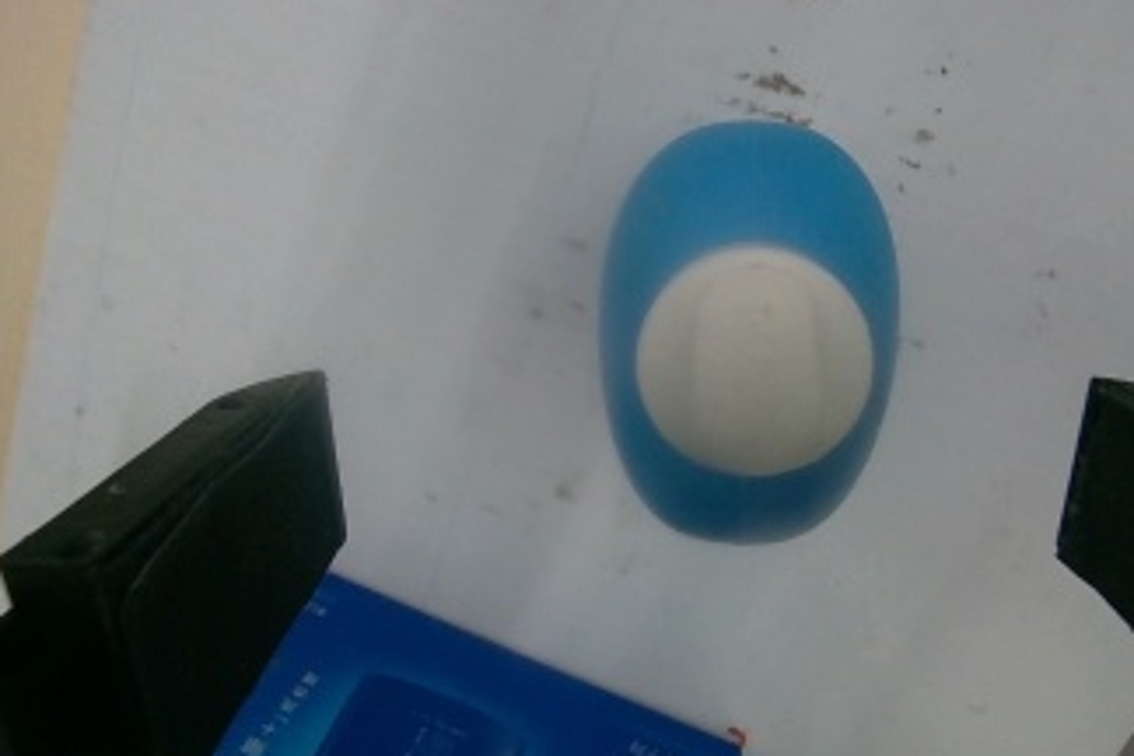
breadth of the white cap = 0.032m
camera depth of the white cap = 0.097m
